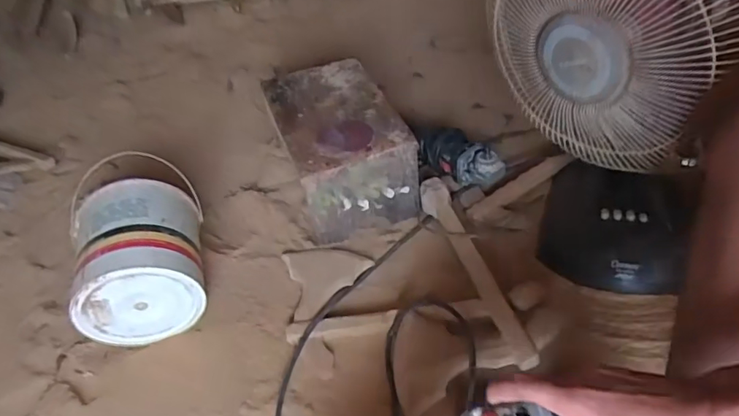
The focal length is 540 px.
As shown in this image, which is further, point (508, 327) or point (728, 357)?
point (508, 327)

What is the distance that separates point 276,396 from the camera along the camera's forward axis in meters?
0.74

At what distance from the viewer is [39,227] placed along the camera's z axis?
0.99 m

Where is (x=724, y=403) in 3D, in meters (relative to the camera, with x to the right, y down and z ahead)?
(0.231, 0.128, 0.354)

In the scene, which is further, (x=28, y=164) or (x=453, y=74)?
(x=453, y=74)

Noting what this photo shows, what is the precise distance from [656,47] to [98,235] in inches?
28.15

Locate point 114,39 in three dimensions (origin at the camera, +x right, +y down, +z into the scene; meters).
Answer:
(-0.677, -0.449, 1.442)

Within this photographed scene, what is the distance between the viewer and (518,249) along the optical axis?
0.88 m

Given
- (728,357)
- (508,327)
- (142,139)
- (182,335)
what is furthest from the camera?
(142,139)

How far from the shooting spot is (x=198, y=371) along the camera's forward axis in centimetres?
78.2

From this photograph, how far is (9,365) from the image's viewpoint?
0.80 meters

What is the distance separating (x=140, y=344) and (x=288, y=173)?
0.40 m

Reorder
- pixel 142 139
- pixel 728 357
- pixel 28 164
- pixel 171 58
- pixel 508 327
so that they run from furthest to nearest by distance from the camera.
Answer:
pixel 171 58 > pixel 142 139 > pixel 28 164 > pixel 508 327 > pixel 728 357

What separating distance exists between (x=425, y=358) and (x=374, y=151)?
0.33m

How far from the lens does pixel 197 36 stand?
1.43 meters

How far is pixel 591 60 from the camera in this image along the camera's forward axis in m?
0.57

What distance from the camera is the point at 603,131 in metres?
0.64

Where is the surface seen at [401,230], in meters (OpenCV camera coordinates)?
(0.056, 0.039, 0.953)

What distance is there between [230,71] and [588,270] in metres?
0.91

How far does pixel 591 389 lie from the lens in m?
0.38

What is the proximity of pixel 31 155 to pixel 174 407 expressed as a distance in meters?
0.64

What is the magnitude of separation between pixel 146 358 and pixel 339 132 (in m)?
0.45
